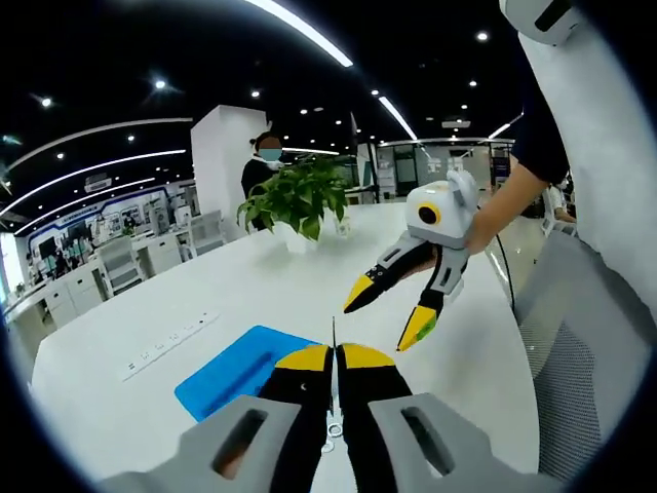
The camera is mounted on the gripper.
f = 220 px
What distance separates pixel 203,255 from the camera in meters? -> Approx. 0.934 meters
Which is farther out, pixel 244,157 or pixel 515,270? -> Pixel 244,157
What's the distance to pixel 184,320 from the camera position in meters? -> Approx. 0.387 meters
How much distance separates the camera from pixel 447,154 in meters? -> Approx. 4.807 meters
camera to pixel 221,358 distance pls
Report lengths in meters. -> Approx. 0.226 meters
How far is it from pixel 456,280 over to pixel 515,270 in meters? -> Approx. 2.619 meters
From where this photo was taken, how far away is pixel 456,280 in meters? -> Approx. 0.195 meters
